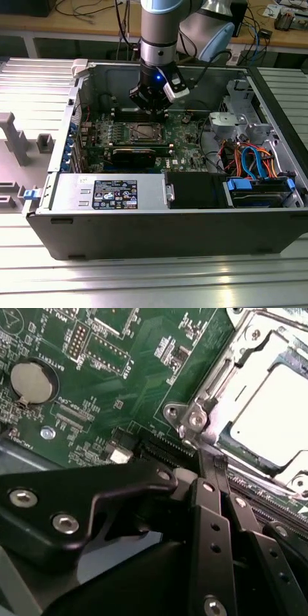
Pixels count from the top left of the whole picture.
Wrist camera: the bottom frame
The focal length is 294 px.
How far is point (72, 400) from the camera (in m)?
0.15
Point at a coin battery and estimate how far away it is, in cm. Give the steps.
Pixel: (32, 382)
Edge pixels: (12, 389), (56, 372)
Size in pixels = √((56 - 12)² + (389 - 372)²) = 47 px
True size ≈ 2.3 cm
Depth = focal length × true size / size in pixels = 294 × 2.3 / 47 = 14.4 cm
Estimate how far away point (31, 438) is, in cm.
16.3
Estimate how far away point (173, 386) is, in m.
0.15
